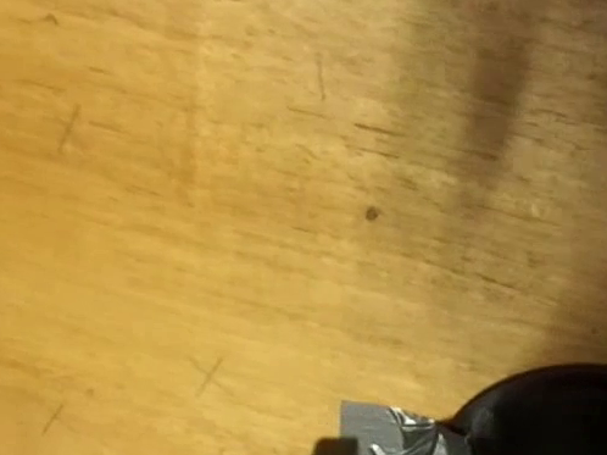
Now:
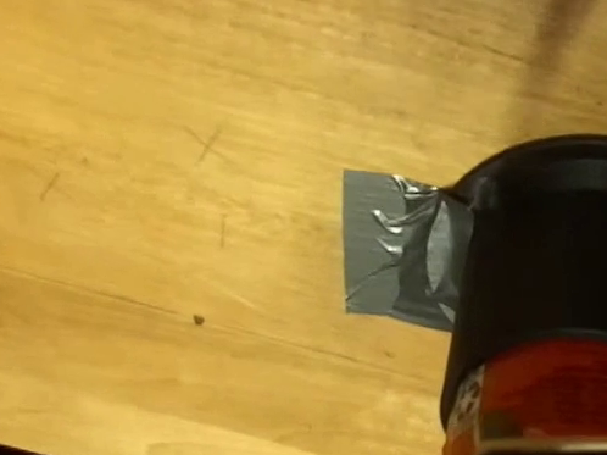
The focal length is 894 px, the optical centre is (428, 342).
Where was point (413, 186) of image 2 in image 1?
[411, 418]
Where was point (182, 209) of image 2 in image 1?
[181, 442]
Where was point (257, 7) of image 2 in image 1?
[262, 238]
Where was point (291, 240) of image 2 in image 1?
out of view
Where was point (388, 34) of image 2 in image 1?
[384, 263]
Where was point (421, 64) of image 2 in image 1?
[416, 291]
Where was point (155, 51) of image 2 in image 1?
[165, 281]
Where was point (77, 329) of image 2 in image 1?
out of view
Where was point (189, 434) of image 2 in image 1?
out of view
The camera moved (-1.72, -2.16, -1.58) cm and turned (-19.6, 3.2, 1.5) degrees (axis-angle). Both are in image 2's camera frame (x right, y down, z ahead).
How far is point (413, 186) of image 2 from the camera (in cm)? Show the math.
In image 1: (411, 418)
Lens distortion: small
Without the rotation = (411, 418) rotated by (19.6, -3.2, -1.5) degrees = (357, 108)
Parallax in y = 108 − 186 = -78 px
Pixels from centre = 108 − 342 = -234 px
Depth = (focal length × move down − pixels from centre × move ahead) / parallax = (894 × (-2.16) − (-234) × (-1.58)) / (-78) = (-1931.04 − 369.72) / (-78) = -2300.76 / (-78) = 29.5 cm
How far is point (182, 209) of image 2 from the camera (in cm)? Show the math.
In image 1: (181, 442)
Lens distortion: small
Without the rotation = (181, 442) rotated by (19.6, -3.2, -1.5) degrees = (119, 139)
Parallax in y = 139 − 209 = -70 px
Pixels from centre = 139 − 342 = -203 px
Depth = (focal length × move down − pixels from centre × move ahead) / parallax = (894 × (-2.16) − (-203) × (-1.58)) / (-70) = (-1931.04 − 320.74) / (-70) = -2251.78 / (-70) = 32.2 cm
